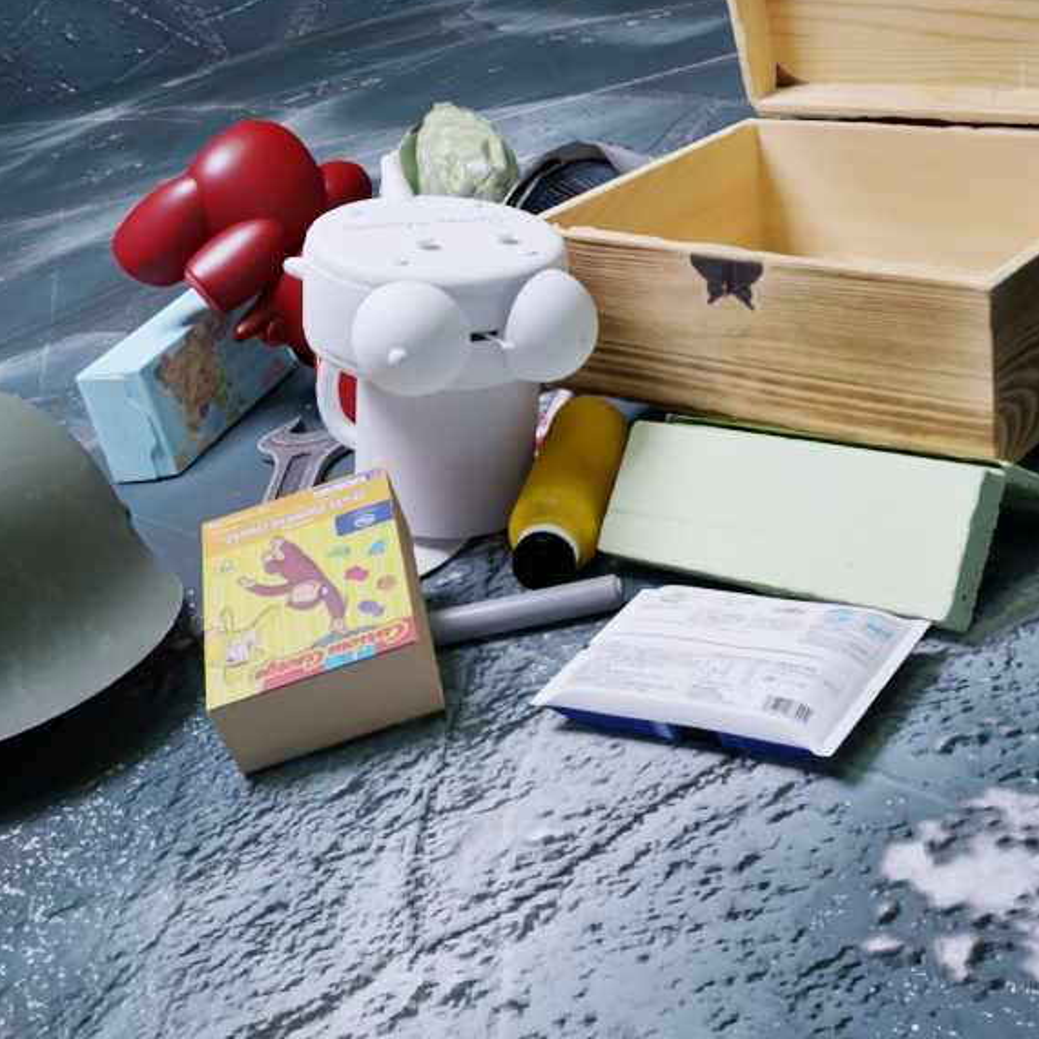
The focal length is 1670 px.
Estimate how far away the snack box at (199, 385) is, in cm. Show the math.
Edges: (111, 478), (264, 343)
Physical size ≈ 13.4 cm
Size in the image = √((264 − 111)² + (478 − 343)²) = 204 px
Distance from the camera = focal length × physical size / size in the image = 1670 × 13.4 / 204 = 109.7 cm
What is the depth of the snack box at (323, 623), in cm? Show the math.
Edges: (268, 501), (347, 741)
Physical size ≈ 11.0 cm
Size in the image = √((347 − 268)² + (741 − 501)²) = 253 px
Distance from the camera = focal length × physical size / size in the image = 1670 × 11.0 / 253 = 72.6 cm
